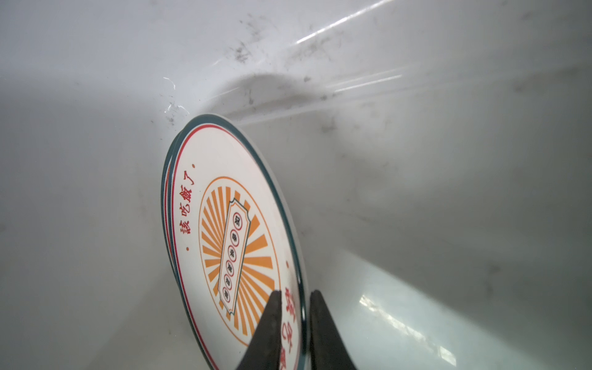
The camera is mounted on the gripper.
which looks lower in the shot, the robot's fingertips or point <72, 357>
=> point <72, 357>
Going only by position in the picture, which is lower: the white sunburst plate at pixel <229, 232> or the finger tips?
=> the finger tips
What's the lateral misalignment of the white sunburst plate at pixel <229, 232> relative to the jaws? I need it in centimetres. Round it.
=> left 4
